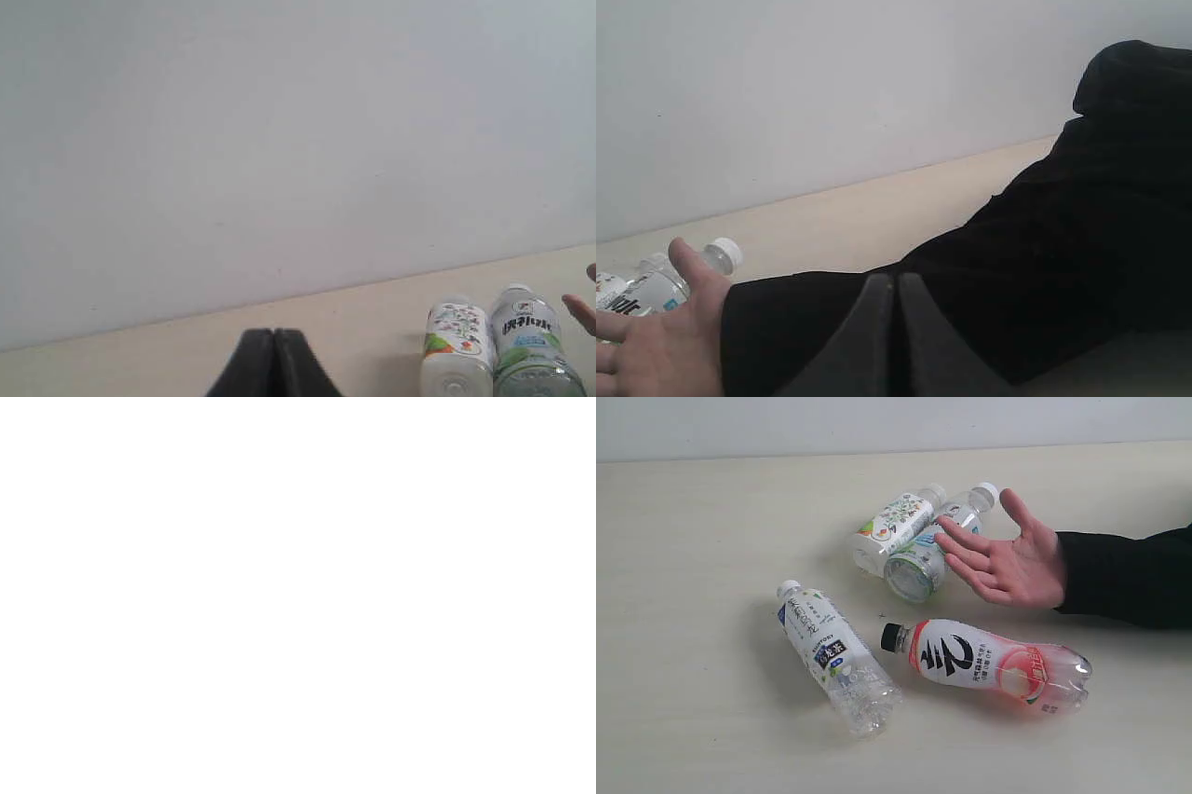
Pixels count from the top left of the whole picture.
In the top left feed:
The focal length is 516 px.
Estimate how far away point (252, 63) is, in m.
0.64
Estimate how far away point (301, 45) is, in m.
0.65
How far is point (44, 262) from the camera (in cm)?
64.8
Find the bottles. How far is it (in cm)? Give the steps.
Location: (459, 358)
Endpoints: (425, 357), (493, 359)
Apparent size = sqrt((493 - 425)^2 + (359 - 357)^2) = 68 px
Real size ≈ 5.9 cm
Distance from the camera = focal length * real size / apparent size = 516 * 5.9 / 68 = 44.8 cm
